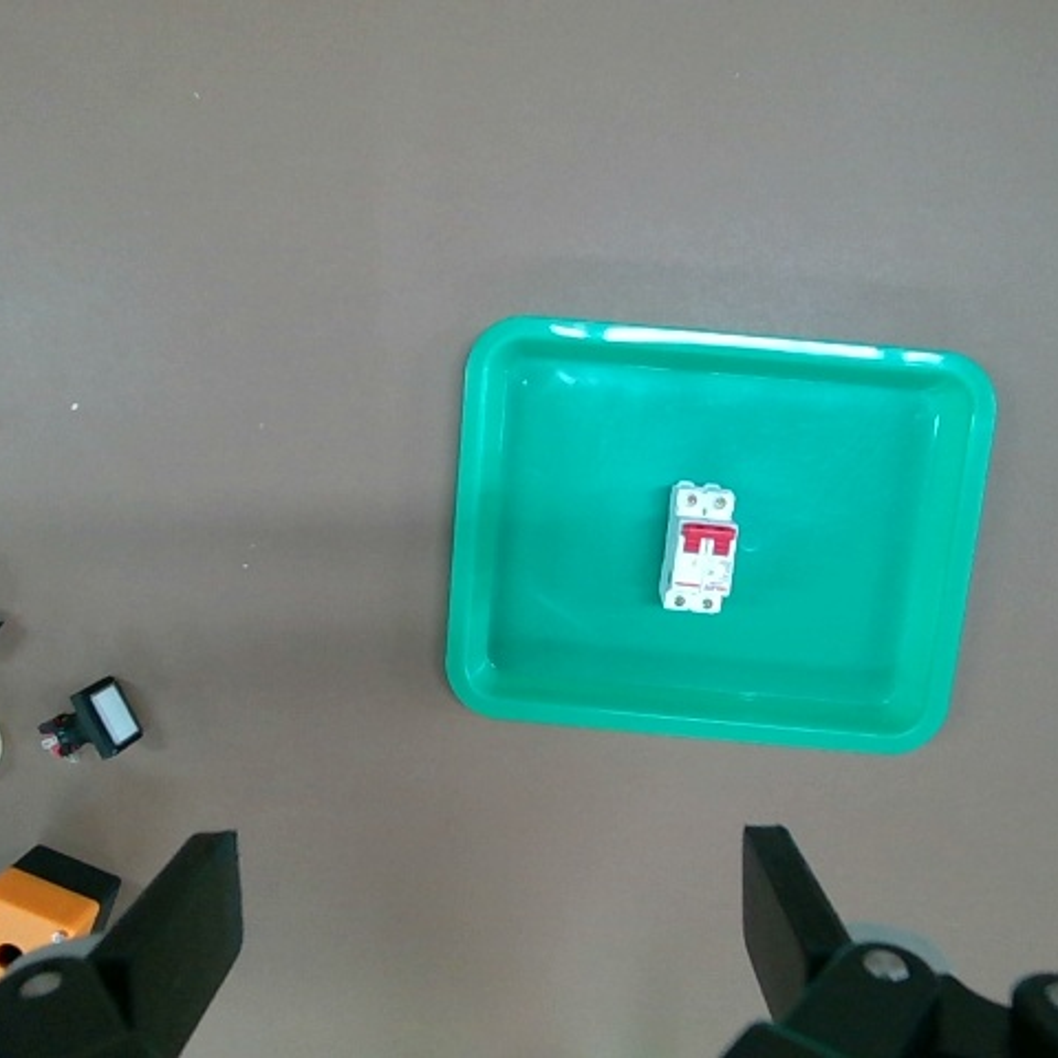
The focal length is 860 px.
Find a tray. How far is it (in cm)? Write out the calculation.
Position in the image: (499, 660)
Endpoints: (453, 514), (972, 557)
Size in the image = √((972 − 453)² + (557 − 514)²) = 521 px
Actual size ≈ 33.2 cm
Distance from the camera = focal length × actual size / size in the image = 860 × 33.2 / 521 = 54.8 cm
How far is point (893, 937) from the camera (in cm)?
60.9
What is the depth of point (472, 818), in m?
0.611
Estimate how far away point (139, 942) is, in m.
0.114
